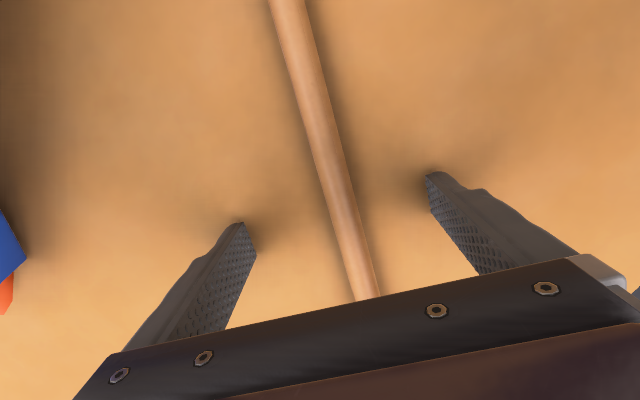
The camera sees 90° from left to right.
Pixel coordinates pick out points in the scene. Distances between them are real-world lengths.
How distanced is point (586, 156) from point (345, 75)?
0.133 m

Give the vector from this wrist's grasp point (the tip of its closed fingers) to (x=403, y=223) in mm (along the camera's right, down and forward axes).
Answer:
(39, 4, 2)

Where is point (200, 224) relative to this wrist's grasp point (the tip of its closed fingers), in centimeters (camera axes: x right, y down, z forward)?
(-8.0, 0.4, 0.7)

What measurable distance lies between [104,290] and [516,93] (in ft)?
0.881

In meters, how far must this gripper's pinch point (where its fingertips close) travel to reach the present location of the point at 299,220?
0.022

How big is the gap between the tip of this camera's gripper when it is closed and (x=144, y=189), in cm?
11.2

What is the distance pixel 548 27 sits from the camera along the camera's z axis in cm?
15.0

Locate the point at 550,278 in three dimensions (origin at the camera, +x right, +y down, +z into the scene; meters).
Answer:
(0.045, 0.015, 0.064)

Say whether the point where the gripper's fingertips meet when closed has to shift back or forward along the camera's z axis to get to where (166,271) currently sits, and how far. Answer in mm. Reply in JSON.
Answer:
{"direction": "forward", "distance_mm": 19}

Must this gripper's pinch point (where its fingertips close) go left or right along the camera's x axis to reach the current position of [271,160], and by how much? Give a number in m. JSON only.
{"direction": "left", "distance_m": 0.036}

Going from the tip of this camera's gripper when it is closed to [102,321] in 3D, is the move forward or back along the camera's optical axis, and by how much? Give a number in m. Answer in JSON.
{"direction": "forward", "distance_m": 0.035}

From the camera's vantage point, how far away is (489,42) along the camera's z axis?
15.3 centimetres

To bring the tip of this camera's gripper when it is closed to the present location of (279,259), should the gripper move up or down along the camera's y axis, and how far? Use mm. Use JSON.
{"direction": "down", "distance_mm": 26}

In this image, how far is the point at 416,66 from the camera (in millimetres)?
158

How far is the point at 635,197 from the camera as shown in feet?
0.579

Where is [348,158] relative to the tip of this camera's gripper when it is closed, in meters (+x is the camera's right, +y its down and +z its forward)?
(0.006, -0.033, -0.010)

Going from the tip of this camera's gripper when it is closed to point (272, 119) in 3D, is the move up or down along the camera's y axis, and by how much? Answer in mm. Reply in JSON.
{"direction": "up", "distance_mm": 52}

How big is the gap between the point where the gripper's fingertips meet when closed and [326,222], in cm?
0.7

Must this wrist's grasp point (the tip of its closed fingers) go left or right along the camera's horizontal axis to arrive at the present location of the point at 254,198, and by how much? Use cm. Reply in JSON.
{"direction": "left", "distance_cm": 4.7}

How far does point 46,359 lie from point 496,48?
1.144 feet
